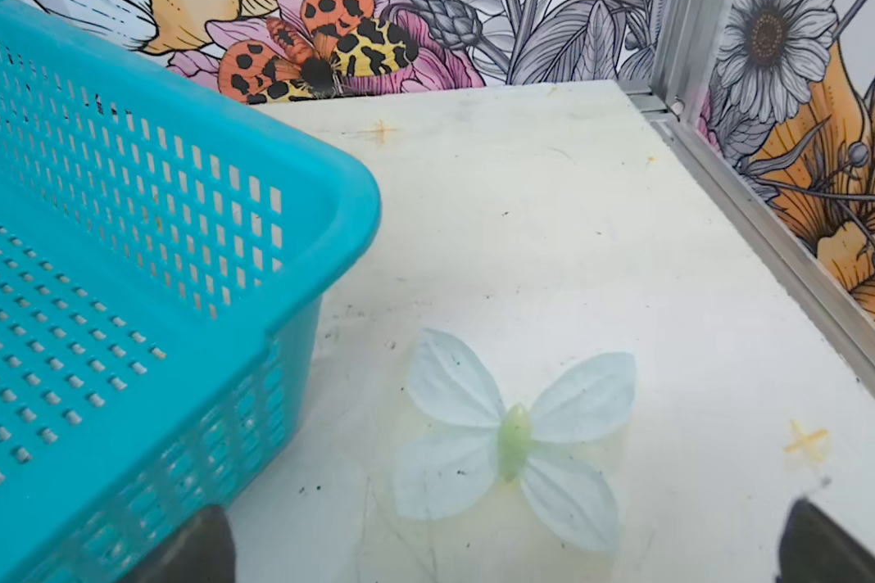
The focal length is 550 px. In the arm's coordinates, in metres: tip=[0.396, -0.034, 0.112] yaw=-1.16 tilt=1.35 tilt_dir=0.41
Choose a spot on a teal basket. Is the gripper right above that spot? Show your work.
Teal basket: pixel (43, 246)
Going straight down, the gripper lands: below the picture
Gap right in the picture: about -0.232 m
Gap up in the picture: about 0.171 m
Picture right, in the arm's axes = (cos(yaw), sin(yaw)) = (cos(-1.16), sin(-1.16)) = (0.399, -0.917)
Picture up, in the arm's axes = (-sin(yaw), cos(yaw)) = (0.917, 0.399)
Move = gap right * picture right + gap up * picture up = -0.232 * (0.399, -0.917) + 0.171 * (0.917, 0.399) = (0.064, 0.281) m
New position = tip + move = (0.396, -0.034) + (0.064, 0.281) = (0.460, 0.247) m
Distance to move = sqrt(0.064^2 + 0.281^2) = 0.288 m
Lined up (within 0.02 m)? 0.288 >= 0.02, so no
